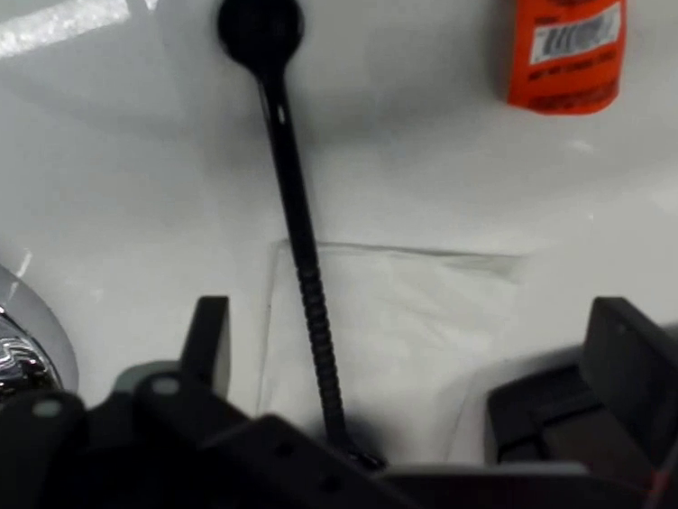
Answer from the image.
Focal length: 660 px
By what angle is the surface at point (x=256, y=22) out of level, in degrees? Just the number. 13
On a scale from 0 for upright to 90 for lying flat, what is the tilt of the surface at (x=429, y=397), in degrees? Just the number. 89
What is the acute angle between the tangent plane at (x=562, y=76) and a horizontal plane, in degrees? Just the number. 10
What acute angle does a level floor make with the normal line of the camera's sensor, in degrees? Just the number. 53
